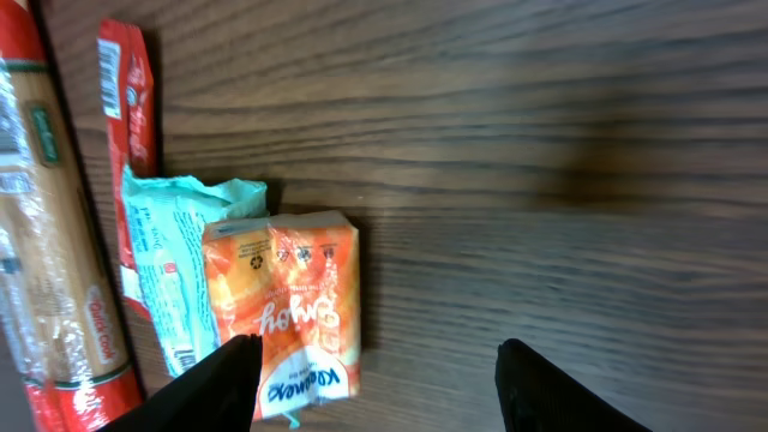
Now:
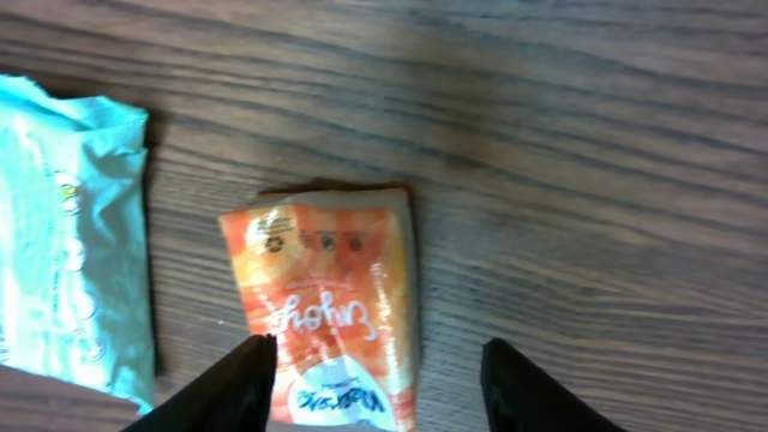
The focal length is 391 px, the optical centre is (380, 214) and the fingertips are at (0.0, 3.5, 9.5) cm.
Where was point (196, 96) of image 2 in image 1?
[292, 162]
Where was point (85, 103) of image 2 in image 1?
[227, 185]
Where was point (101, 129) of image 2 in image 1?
[238, 201]
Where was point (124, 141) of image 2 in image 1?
[253, 207]
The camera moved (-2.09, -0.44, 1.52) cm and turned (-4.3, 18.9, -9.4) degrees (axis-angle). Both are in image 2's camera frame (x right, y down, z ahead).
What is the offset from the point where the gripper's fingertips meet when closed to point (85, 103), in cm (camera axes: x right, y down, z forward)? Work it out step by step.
In image 1: (227, 185)
Lens distortion: small, but the parallax is too slight for a reliable depth
Depth ~ 10.8 cm
Right of the camera ~ -8.3 cm
Down from the camera ~ -3.1 cm
Offset = (right, down, depth) - fingertips = (-8.3, -3.1, 10.8) - (0.0, 3.5, 9.5) = (-8.3, -6.6, 1.3) cm
If I closed now, would that point be between the fingertips? no
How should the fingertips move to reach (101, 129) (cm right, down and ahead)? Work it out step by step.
In image 1: (238, 201)
Lens distortion: small
With the camera's turn undone = (238, 201) rotated by (4.3, -18.9, 9.4) degrees = (71, 125)
Parallax in x = 71 - 101 = -30 px
Pixels from centre = 71 - 380 = -309 px
Depth = (focal length * move right - pixels from centre * move ahead) / parallax = (391 * (-2.09) - (-309) * 1.52) / (-30) = (-817.19 - (-469.68)) / (-30) = -347.51 / (-30) = 11.6 cm
Right of the camera = (x - centre x) * depth / focal length = (101 - 380) * 11.6 / 391 = -8.3 cm
Down from the camera = (y - centre y) * depth / focal length = (129 - 214) * 11.6 / 391 = -2.5 cm
Offset = (right, down, depth) - fingertips = (-8.3, -2.5, 11.6) - (0.0, 3.5, 9.5) = (-8.3, -6.0, 2.1) cm
If I closed now, would that point be between the fingertips? no
